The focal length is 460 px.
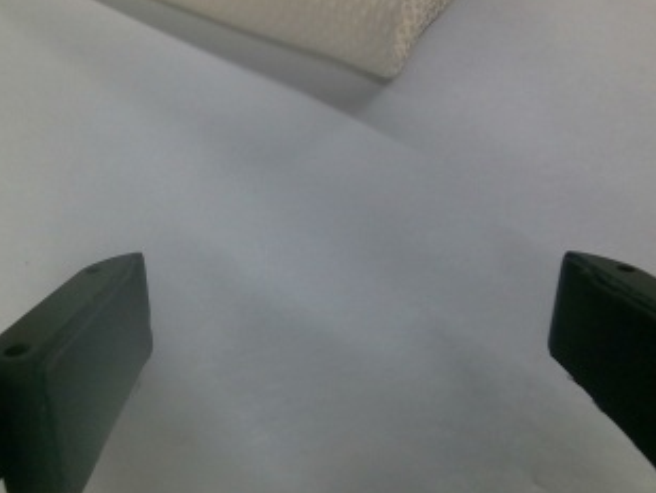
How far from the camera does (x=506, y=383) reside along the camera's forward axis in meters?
0.12

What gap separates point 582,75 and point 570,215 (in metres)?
0.06

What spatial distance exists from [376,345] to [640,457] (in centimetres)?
6.8

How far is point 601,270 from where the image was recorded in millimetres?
82

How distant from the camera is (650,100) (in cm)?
16.5

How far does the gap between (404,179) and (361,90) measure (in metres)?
0.04

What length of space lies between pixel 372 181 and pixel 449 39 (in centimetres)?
6.9

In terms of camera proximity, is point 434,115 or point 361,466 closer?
point 361,466

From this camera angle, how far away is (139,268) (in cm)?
8.9

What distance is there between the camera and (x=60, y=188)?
127mm

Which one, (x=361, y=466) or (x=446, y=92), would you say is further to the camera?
(x=446, y=92)

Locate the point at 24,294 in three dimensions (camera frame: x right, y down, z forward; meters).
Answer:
(-0.078, 0.012, 0.115)

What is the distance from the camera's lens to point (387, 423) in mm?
110

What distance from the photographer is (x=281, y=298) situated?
0.402ft

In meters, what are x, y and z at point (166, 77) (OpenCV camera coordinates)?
(-0.052, -0.054, 0.145)

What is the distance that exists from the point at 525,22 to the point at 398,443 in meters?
0.16

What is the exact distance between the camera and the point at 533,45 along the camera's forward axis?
17.1cm

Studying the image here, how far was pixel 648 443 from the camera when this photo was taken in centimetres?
7.4

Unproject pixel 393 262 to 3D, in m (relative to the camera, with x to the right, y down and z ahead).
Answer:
(0.018, 0.004, 0.129)

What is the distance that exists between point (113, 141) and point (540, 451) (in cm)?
14.1
